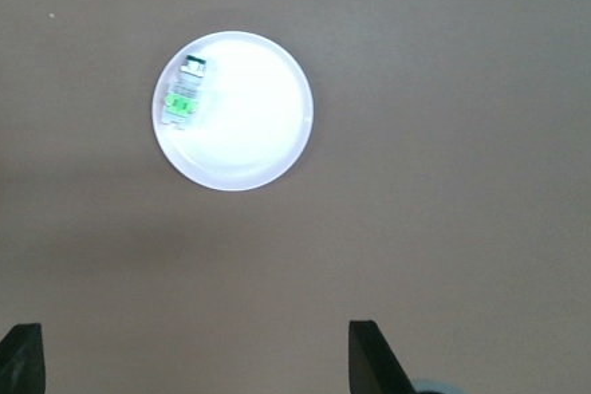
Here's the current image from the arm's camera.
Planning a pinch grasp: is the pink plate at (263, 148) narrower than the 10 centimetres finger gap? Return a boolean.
False
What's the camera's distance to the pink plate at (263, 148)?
61.7 centimetres.
